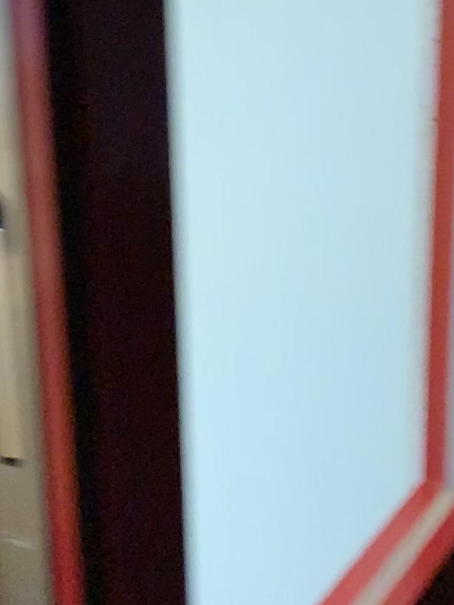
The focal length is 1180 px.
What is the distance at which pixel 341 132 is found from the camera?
1226 millimetres

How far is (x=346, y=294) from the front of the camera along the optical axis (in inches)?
50.6

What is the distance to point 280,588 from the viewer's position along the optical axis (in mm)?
1392

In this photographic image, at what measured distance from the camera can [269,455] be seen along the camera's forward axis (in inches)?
52.5

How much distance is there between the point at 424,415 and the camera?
36.8 inches

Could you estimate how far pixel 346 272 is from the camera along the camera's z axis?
4.20 feet
